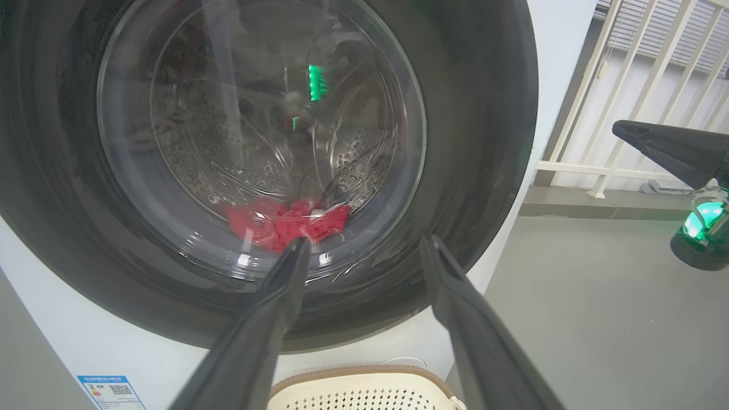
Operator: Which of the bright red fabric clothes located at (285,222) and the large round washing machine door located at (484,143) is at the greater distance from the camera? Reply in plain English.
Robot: Of the bright red fabric clothes located at (285,222) and the large round washing machine door located at (484,143), the one farther from the camera is the bright red fabric clothes.
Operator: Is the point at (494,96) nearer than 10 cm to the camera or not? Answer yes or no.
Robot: No
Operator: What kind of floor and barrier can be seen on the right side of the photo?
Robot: There is a plain grey floor with a white railing beyond it.
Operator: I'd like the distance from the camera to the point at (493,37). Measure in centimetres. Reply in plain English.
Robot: Measured from the camera, the point at (493,37) is 21.3 cm away.
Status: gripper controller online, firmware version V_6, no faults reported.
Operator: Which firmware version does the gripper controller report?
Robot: V_6
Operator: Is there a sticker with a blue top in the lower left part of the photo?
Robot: Yes, there is.
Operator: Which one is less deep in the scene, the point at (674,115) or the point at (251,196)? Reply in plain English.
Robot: Comparing the point at (674,115) and the point at (251,196), the smaller distance from the camera belongs to the point at (251,196).
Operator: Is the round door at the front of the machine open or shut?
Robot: It is shut.
